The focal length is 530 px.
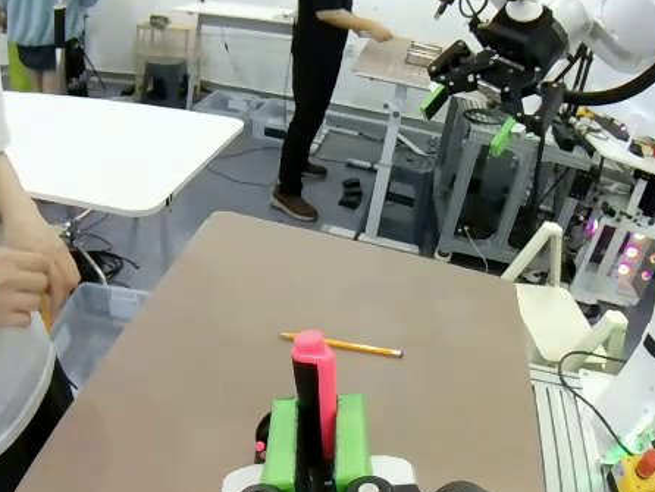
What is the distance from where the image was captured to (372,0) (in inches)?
155.90

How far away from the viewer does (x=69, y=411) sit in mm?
578

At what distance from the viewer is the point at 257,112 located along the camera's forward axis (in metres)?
4.134

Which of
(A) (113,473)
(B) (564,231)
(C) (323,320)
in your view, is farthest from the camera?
(B) (564,231)

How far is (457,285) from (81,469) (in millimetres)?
691

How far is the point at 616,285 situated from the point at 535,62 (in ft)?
8.966

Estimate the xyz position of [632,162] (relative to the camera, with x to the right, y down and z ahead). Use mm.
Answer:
(1454, -423, 2248)

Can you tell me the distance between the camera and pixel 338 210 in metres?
3.114

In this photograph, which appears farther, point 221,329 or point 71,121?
point 71,121

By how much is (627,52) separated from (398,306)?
1.727 ft

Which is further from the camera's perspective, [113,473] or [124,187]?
[124,187]

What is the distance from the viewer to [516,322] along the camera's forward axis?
34.70 inches

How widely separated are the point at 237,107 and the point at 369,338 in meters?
3.755

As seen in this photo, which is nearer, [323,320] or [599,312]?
[323,320]

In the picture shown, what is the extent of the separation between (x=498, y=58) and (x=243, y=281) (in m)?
0.522

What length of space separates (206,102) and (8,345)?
12.962 ft

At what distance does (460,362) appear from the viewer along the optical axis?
77.3cm

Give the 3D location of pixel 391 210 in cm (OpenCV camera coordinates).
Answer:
(37.4, -20.9, 310.5)

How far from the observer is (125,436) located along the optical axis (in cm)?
56.8

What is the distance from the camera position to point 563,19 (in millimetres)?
529

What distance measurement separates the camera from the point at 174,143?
50.91 inches

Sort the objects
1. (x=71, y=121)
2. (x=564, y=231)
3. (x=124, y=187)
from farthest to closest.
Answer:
(x=564, y=231), (x=71, y=121), (x=124, y=187)

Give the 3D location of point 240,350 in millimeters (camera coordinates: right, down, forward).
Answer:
(-121, 144, 722)
